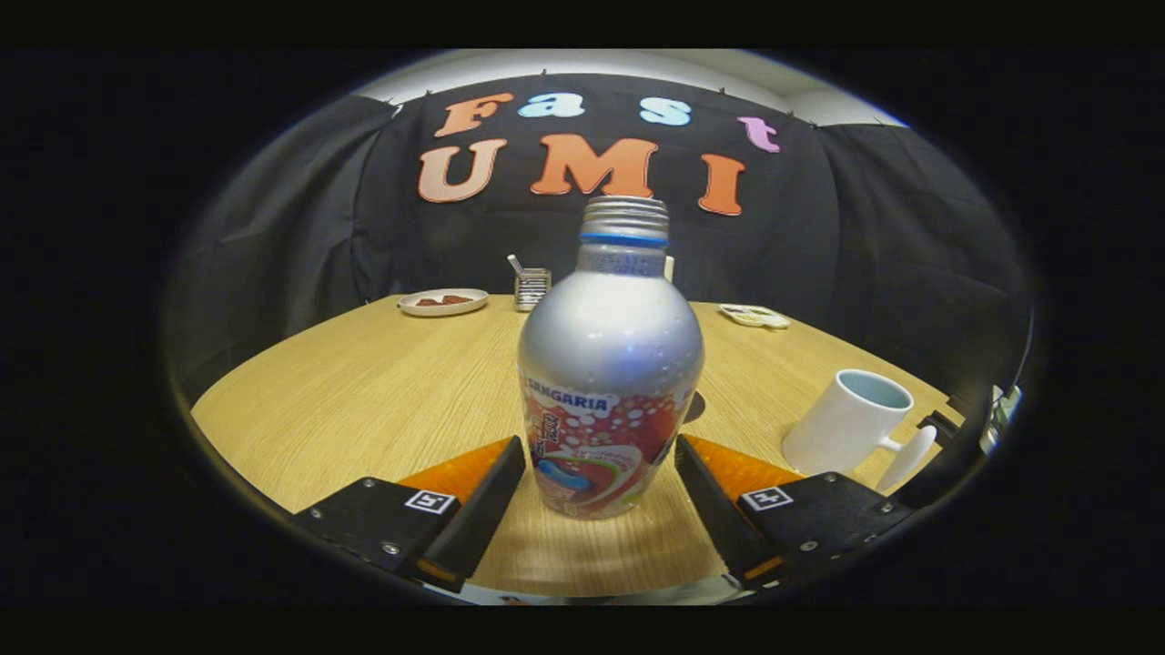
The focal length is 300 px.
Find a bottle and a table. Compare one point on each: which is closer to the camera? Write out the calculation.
Bottle: pixel (609, 364), depth ≈ 9.2 cm
Table: pixel (364, 391), depth ≈ 26.7 cm
Comparison: 9.2 < 26.7
Closer: bottle
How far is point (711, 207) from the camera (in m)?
0.757
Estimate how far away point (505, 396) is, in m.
0.299
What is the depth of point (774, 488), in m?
0.073
